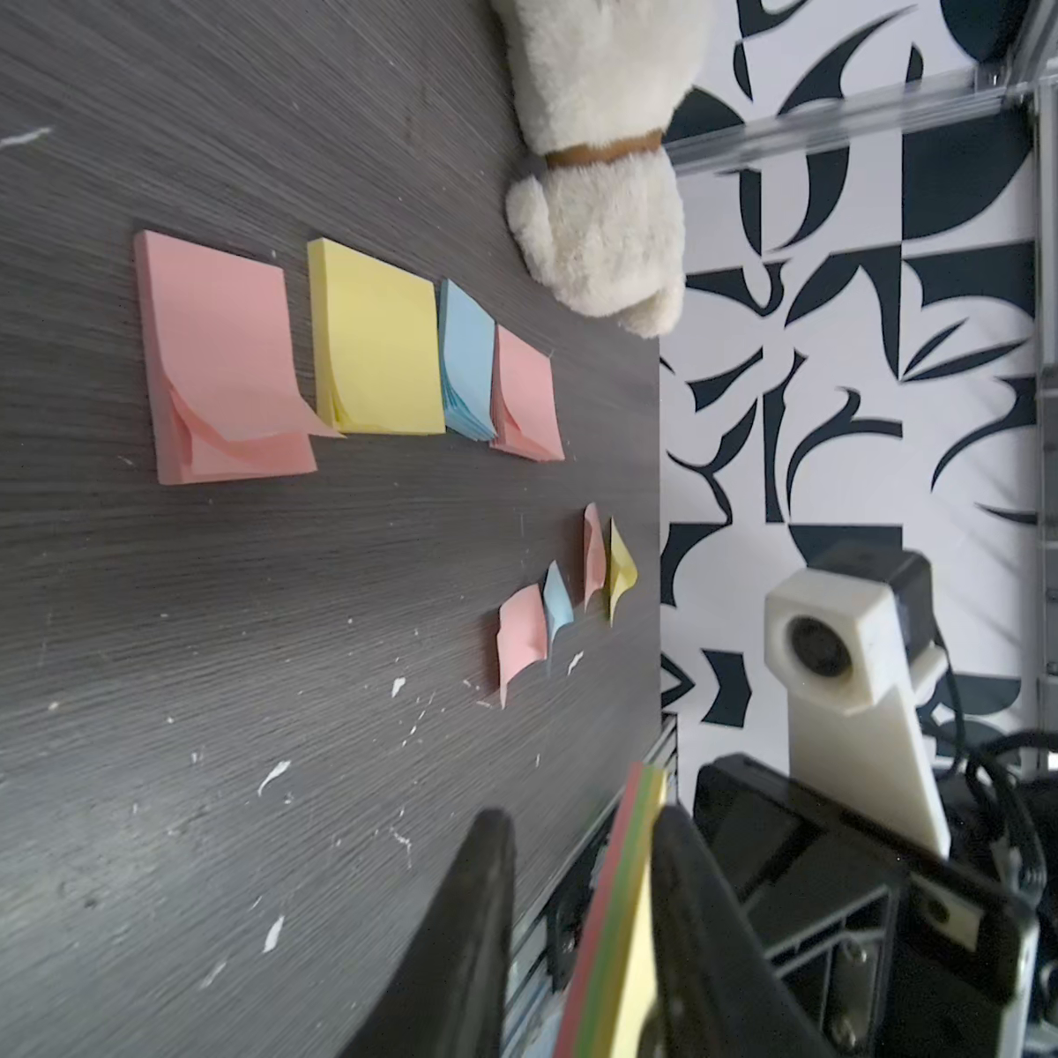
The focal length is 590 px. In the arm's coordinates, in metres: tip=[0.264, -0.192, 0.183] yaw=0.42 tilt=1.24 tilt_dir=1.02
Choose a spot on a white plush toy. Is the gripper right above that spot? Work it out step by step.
White plush toy: at (605, 60)
Spot straight below the gripper: (5, 736)
Gap right in the image: about 0.219 m
Gap up in the image: about 0.325 m
Image right, in the arm's axes = (cos(yaw), sin(yaw)) = (cos(0.42), sin(0.42)) = (0.913, 0.408)
Image up, in the arm's axes = (-sin(yaw), cos(yaw)) = (-0.408, 0.913)
Move = gap right * image right + gap up * image up = 0.219 * (0.913, 0.408) + 0.325 * (-0.408, 0.913) = (0.067, 0.386) m
Target = tip + move = (0.264, -0.192) + (0.067, 0.386) = (0.331, 0.194) m
Distance to move = sqrt(0.067^2 + 0.386^2) = 0.392 m
Lined up (within 0.02 m)? 0.392 >= 0.02, so no
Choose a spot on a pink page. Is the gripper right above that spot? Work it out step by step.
Pink page: at (234, 416)
Spot straight below the gripper: (5, 736)
Gap right in the image: about 0.044 m
Gap up in the image: about 0.089 m
Image right, in the arm's axes = (cos(yaw), sin(yaw)) = (cos(0.42), sin(0.42)) = (0.913, 0.408)
Image up, in the arm's axes = (-sin(yaw), cos(yaw)) = (-0.408, 0.913)
Move = gap right * image right + gap up * image up = 0.044 * (0.913, 0.408) + 0.089 * (-0.408, 0.913) = (0.004, 0.099) m
Target = tip + move = (0.264, -0.192) + (0.004, 0.099) = (0.268, -0.093) m
Distance to move = sqrt(0.004^2 + 0.099^2) = 0.099 m
Lined up (within 0.02 m)? 0.099 >= 0.02, so no
